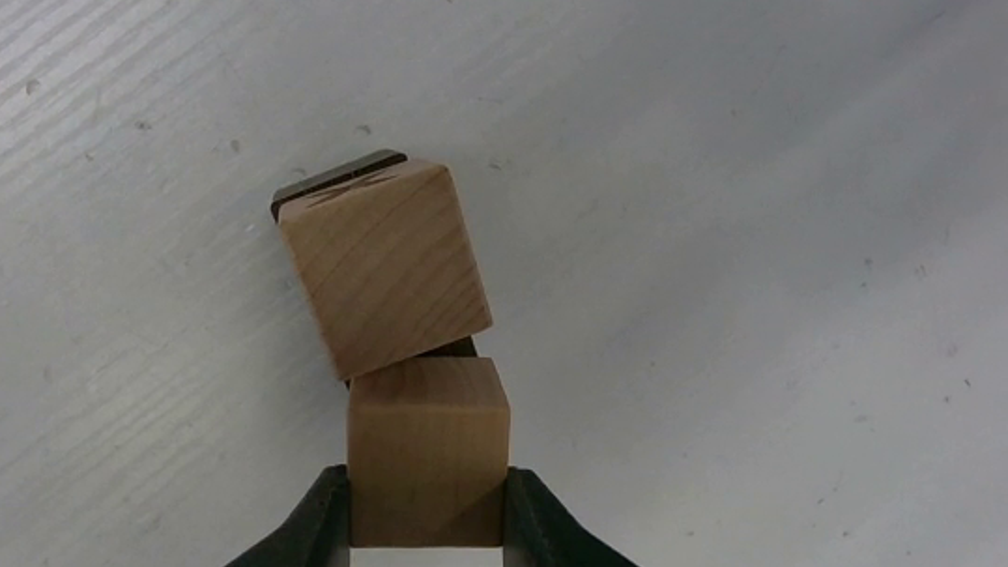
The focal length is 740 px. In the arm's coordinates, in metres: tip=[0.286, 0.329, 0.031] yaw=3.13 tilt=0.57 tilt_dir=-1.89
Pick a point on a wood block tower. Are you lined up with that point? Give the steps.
Wood block tower: at (384, 274)
Spot straight below the gripper: (432, 457)
Gap right in the picture ≈ -0.010 m
Gap up in the picture ≈ 0.040 m
Picture right, in the arm's axes = (cos(yaw), sin(yaw)) = (cos(3.13), sin(3.13)) = (-1.000, 0.012)
Picture up, in the arm's axes = (-sin(yaw), cos(yaw)) = (-0.012, -1.000)
Move = gap right × picture right + gap up × picture up = -0.010 × (-1.000, 0.012) + 0.040 × (-0.012, -1.000) = (0.010, -0.040) m
New position = tip + move = (0.286, 0.329) + (0.010, -0.040) = (0.296, 0.289) m
Distance to move = √(0.010² + (-0.040)²) = 0.041 m
Lined up (within 0.02 m)? 0.041 ≥ 0.02, so no
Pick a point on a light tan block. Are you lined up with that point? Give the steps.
Light tan block: at (425, 442)
Spot straight below the gripper: (432, 457)
Gap right in the picture ≈ -0.004 m
Gap up in the picture ≈ 0.009 m
Picture right, in the arm's axes = (cos(yaw), sin(yaw)) = (cos(3.13), sin(3.13)) = (-1.000, 0.012)
Picture up, in the arm's axes = (-sin(yaw), cos(yaw)) = (-0.012, -1.000)
Move = gap right × picture right + gap up × picture up = -0.004 × (-1.000, 0.012) + 0.009 × (-0.012, -1.000) = (0.004, -0.009) m
New position = tip + move = (0.286, 0.329) + (0.004, -0.009) = (0.290, 0.320) m
Distance to move = √(0.004² + (-0.009)²) = 0.010 m
Lined up (within 0.02 m)? 0.010 < 0.02, so yes
